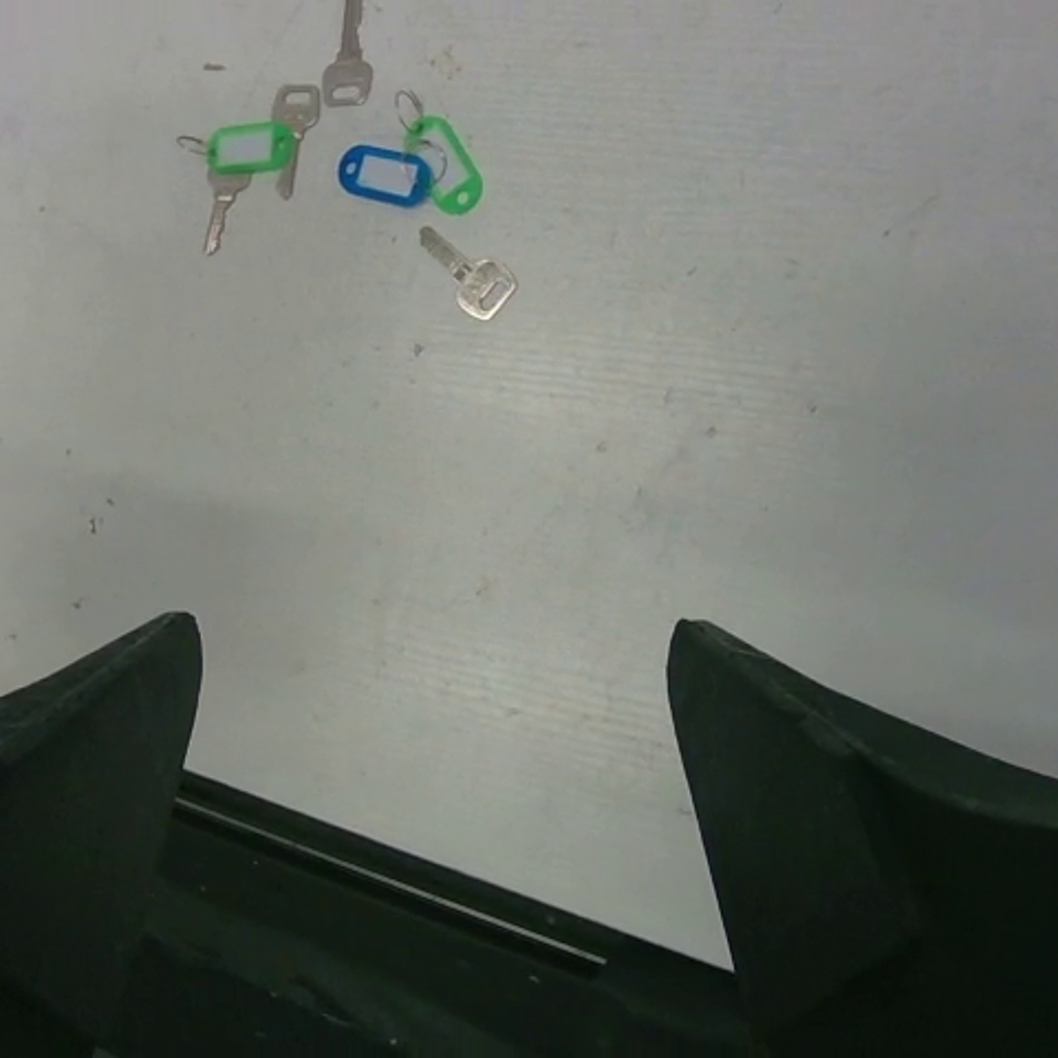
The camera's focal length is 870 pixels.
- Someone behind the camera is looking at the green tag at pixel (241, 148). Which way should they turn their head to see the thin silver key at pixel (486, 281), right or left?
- Right.
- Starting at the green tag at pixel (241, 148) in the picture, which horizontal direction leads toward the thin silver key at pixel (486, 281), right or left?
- Right.
